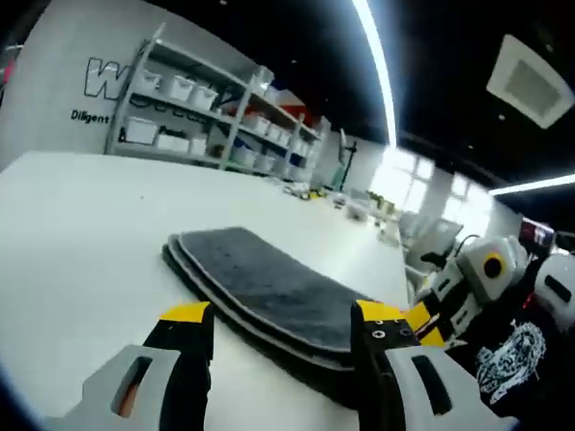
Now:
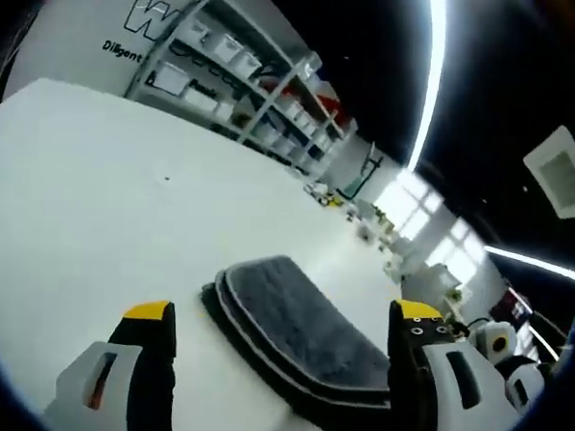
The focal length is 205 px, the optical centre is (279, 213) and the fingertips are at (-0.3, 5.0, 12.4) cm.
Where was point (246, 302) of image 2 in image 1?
[207, 265]
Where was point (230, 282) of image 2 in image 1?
[185, 245]
